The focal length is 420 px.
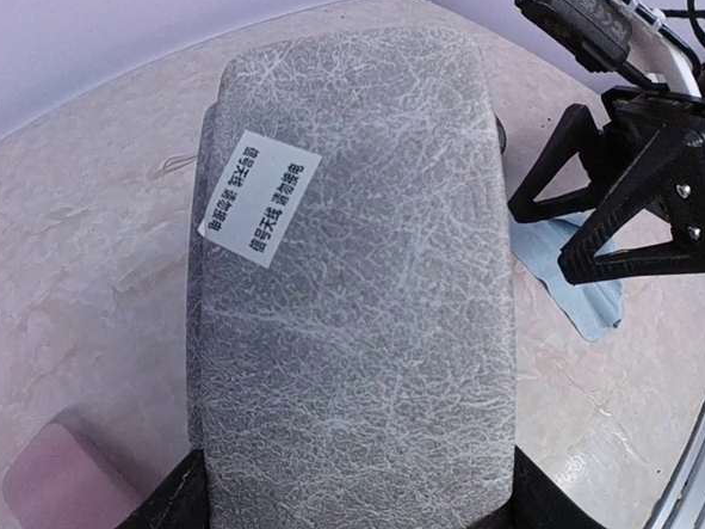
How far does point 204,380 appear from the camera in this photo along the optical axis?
0.08 metres

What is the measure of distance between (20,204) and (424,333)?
0.42m

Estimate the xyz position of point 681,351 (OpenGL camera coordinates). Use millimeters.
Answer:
(287, -76, -284)

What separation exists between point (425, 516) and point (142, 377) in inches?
9.23

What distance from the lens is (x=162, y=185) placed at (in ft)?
1.13

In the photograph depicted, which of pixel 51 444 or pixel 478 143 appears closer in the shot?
pixel 478 143

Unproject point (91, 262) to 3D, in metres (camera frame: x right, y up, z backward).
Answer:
(-0.209, 0.002, -0.294)

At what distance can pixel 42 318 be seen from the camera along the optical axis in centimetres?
26.1

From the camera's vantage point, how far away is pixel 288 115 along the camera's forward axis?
88 millimetres

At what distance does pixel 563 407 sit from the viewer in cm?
25.6

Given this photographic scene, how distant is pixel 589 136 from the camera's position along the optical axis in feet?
0.69

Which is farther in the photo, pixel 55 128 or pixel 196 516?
pixel 55 128

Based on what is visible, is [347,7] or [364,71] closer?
[364,71]

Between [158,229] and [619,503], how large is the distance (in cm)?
40.2

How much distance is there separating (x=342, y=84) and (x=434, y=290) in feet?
0.16

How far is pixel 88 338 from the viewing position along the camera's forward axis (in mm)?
257

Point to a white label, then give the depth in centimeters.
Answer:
[257, 198], 8.6 centimeters

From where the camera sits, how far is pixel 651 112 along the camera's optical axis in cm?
15.0
